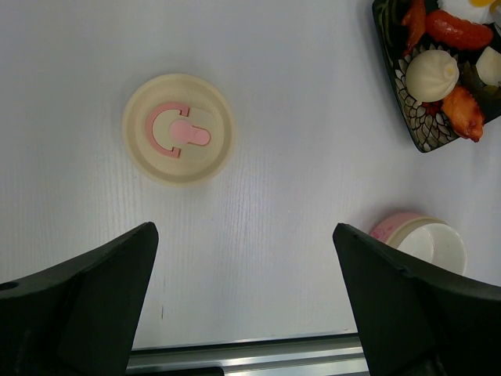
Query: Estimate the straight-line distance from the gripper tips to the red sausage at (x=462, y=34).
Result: 377 mm
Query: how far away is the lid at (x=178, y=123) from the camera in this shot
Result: 309 mm
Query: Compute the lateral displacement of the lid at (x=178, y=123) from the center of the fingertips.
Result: 74 mm to the left
